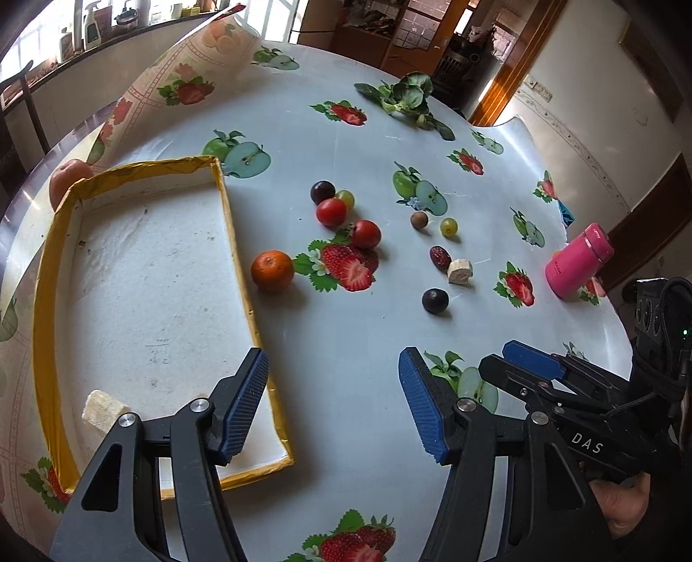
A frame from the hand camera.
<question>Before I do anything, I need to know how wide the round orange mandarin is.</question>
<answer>0.035 meters</answer>
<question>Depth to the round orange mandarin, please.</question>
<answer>0.208 meters</answer>
